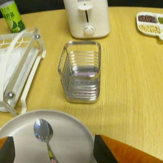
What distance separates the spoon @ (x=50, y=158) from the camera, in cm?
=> 24.3 cm
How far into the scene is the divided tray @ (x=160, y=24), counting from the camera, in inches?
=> 17.9 in
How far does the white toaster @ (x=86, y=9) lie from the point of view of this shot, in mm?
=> 365 mm
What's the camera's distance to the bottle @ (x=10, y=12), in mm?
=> 452 mm
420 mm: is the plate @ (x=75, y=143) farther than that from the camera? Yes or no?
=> No
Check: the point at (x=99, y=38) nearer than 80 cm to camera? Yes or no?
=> Yes
